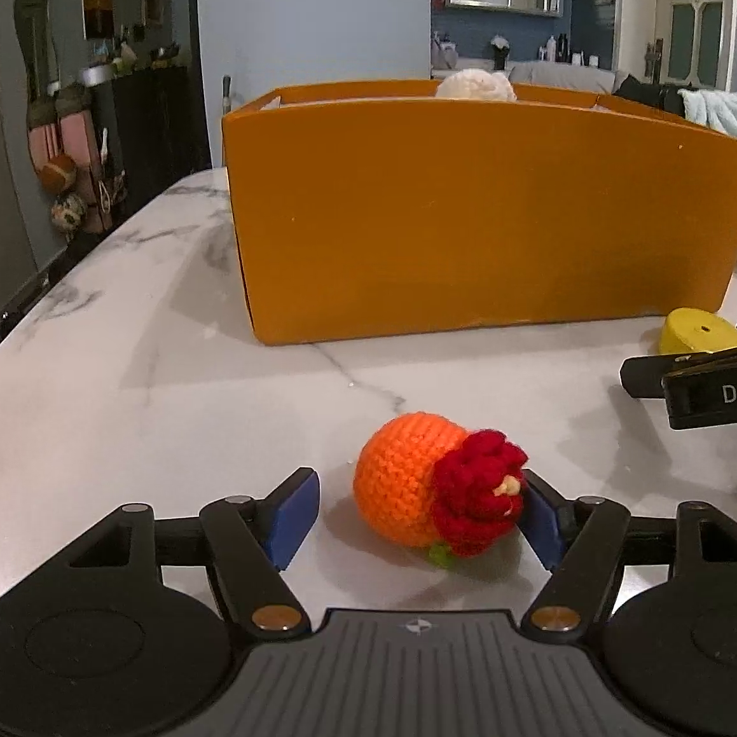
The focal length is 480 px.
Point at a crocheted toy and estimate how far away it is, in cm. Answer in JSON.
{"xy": [444, 487], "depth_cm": 11.4}
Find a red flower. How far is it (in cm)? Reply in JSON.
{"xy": [479, 479], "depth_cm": 11.0}
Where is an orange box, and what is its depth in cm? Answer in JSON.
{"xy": [391, 209], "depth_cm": 19.0}
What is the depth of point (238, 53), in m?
1.287
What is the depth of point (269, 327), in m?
0.207
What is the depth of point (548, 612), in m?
0.063
